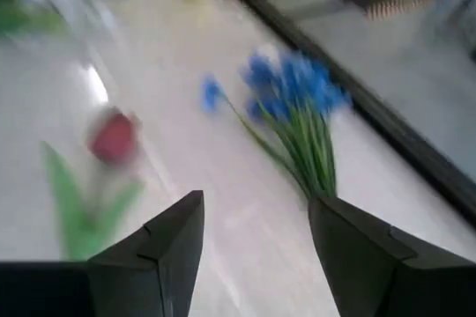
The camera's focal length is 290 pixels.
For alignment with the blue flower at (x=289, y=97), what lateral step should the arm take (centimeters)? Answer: 5.2 to the right
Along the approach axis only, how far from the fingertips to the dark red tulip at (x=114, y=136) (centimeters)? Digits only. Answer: 13.0
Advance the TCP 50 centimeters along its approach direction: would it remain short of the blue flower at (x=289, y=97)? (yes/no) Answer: no
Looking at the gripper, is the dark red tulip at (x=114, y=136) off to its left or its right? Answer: left
